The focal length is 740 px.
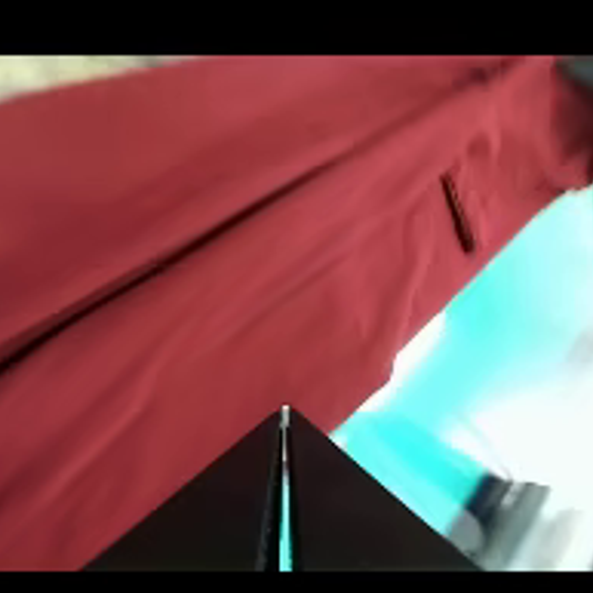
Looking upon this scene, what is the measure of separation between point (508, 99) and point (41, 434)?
0.429 meters

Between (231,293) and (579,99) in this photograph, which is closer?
(231,293)

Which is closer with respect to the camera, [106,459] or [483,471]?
[106,459]

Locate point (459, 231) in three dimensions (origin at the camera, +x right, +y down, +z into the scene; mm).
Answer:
(115, -46, 527)

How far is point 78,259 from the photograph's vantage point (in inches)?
11.23

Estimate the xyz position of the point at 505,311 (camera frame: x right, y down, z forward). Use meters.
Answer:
(0.167, 0.012, 0.595)

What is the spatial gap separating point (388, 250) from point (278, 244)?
0.105m

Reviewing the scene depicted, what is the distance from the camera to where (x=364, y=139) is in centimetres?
42.2

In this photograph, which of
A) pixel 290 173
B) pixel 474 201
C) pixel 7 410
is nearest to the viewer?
pixel 7 410

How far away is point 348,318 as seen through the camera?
1.396 ft

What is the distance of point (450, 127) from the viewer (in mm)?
492

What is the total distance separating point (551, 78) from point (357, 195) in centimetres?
29.3

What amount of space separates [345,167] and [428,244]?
4.21 inches

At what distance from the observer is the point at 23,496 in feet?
0.900

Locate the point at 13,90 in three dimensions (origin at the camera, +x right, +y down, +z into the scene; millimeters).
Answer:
(-100, -73, 261)

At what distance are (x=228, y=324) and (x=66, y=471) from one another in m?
0.103

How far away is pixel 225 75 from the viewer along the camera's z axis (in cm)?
33.8

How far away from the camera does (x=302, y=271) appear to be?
38.9 centimetres

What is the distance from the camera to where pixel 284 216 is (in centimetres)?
37.5

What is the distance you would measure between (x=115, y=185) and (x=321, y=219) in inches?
5.22

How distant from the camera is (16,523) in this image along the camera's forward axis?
0.897 ft

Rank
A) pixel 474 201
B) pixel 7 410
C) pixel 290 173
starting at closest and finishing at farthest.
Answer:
1. pixel 7 410
2. pixel 290 173
3. pixel 474 201

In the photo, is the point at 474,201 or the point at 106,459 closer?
the point at 106,459
